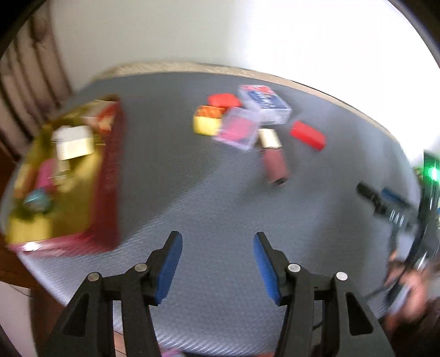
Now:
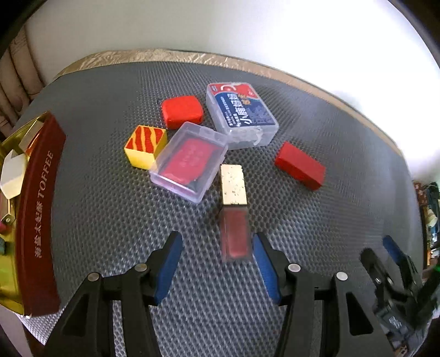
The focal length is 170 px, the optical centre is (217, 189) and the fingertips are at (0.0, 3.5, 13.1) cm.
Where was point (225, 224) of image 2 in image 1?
[268, 158]
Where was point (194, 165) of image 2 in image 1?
[241, 130]
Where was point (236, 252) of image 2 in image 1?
[278, 172]
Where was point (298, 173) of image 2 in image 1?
[307, 139]
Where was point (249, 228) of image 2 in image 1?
[282, 162]
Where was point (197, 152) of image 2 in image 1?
[241, 124]
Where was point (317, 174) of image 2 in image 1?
[321, 139]
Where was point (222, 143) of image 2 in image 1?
[255, 120]
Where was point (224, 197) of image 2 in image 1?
[264, 144]
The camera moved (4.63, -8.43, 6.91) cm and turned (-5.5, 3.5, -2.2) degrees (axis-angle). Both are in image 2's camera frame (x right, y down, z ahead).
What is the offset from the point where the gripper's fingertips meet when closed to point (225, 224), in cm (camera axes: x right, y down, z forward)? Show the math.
In image 1: (268, 158)
Lens distortion: small
Corrected for the turn = (268, 158) rotated by (5.5, -3.5, 2.2) degrees = (259, 143)
Parallax in y = 143 - 224 = -81 px
Pixels from centre = 143 - 189 = -46 px
Depth = (focal length * move down - pixels from centre * move ahead) / parallax = (170 * (-8.43) - (-46) * 6.91) / (-81) = (-1433.1 - (-317.86)) / (-81) = -1115.24 / (-81) = 13.8 cm
Right of the camera = (x - centre x) * depth / focal length = (225 - 217) * 13.8 / 170 = 0.6 cm
Down from the camera = (y - centre y) * depth / focal length = (224 - 189) * 13.8 / 170 = 2.8 cm
From the fingertips = (right, down, depth) - fingertips = (0.6, 2.8, 13.8) - (0.0, 3.5, 13.1) = (0.6, -0.7, 0.7) cm
Between the fingers? maybe
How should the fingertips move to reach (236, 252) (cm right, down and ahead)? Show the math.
In image 1: (278, 172)
Lens distortion: small
Corrected for the turn = (278, 172) rotated by (5.5, -3.5, 2.2) degrees = (268, 158)
Parallax in y = 158 - 252 = -94 px
Pixels from centre = 158 - 189 = -31 px
Depth = (focal length * move down - pixels from centre * move ahead) / parallax = (170 * (-8.43) - (-31) * 6.91) / (-94) = (-1433.1 - (-214.21)) / (-94) = -1218.89 / (-94) = 13.0 cm
Right of the camera: about 1.5 cm
Down from the camera: about 5.2 cm
From the fingertips = (right, down, depth) - fingertips = (1.5, 5.2, 13.0) - (0.0, 3.5, 13.1) = (1.5, 1.7, -0.1) cm
Between the fingers? maybe
